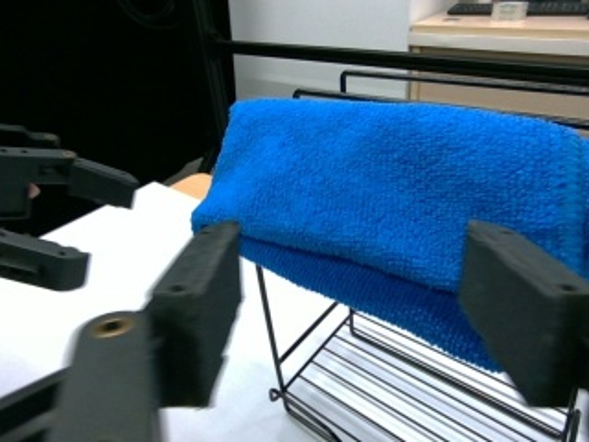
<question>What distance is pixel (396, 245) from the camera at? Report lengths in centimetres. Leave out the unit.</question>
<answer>13.5</answer>
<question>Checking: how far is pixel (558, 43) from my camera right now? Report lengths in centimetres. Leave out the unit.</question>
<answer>104.0</answer>
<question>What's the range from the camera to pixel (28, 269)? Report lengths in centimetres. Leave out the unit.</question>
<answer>19.0</answer>
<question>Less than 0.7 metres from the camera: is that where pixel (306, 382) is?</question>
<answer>Yes</answer>
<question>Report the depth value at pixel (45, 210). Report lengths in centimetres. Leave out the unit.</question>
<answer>152.7</answer>
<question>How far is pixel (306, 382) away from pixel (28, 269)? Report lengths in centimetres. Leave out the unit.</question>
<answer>25.8</answer>
